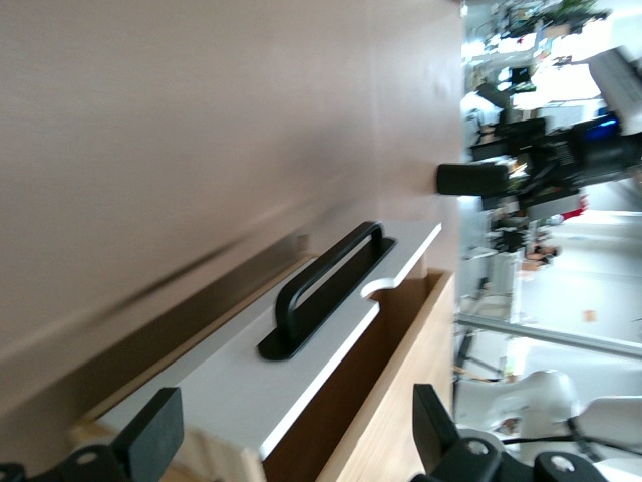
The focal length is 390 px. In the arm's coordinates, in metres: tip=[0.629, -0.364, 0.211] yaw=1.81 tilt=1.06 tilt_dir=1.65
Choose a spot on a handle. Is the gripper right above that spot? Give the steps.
Handle: at (327, 285)
Going straight down, the gripper lands at: (40, 304)
Offset right in the image ≈ 0.148 m
Offset up in the image ≈ -0.008 m, after correcting for the viewing angle (in raw pixels, the point is above the landing spot)
Image right, in the arm's axes = (cos(yaw), sin(yaw)) = (cos(1.81), sin(1.81)) = (-0.237, 0.972)
Image up, in the arm's axes = (-sin(yaw), cos(yaw)) = (-0.972, -0.237)
Move = offset right · image right + offset up · image up = 0.148 · (-0.237, 0.972) + (-0.008) · (-0.972, -0.237) = (-0.027, 0.146) m
New position = tip + move = (0.629, -0.364) + (-0.027, 0.146) = (0.602, -0.218) m
Distance to move = √((-0.027)² + 0.146²) = 0.148 m
Lined up (within 0.02 m)? 0.148 ≥ 0.02, so no
